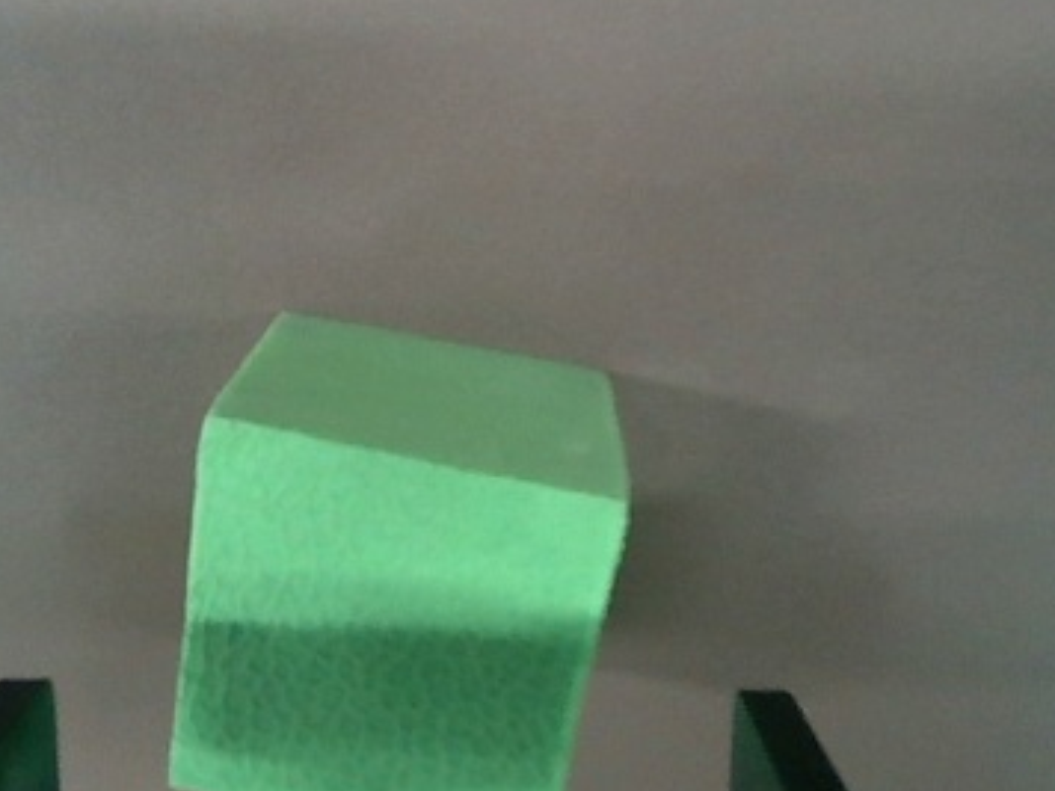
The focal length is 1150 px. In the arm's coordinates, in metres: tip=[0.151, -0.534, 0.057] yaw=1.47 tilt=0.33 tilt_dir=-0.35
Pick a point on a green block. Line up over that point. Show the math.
Green block: pixel (401, 591)
Spot straight below the gripper: (396, 746)
Gap right in the image ≈ 0.001 m
Gap up in the image ≈ 0.027 m
Image right, in the arm's axes = (cos(yaw), sin(yaw)) = (cos(1.47), sin(1.47)) = (0.101, 0.995)
Image up, in the arm's axes = (-sin(yaw), cos(yaw)) = (-0.995, 0.101)
Move = gap right * image right + gap up * image up = 0.001 * (0.101, 0.995) + 0.027 * (-0.995, 0.101) = (-0.027, 0.004) m
New position = tip + move = (0.151, -0.534) + (-0.027, 0.004) = (0.124, -0.530) m
Length of the move = sqrt((-0.027)^2 + 0.004^2) = 0.027 m
Lined up before the move (within 0.02 m)? 0.027 >= 0.02, so no
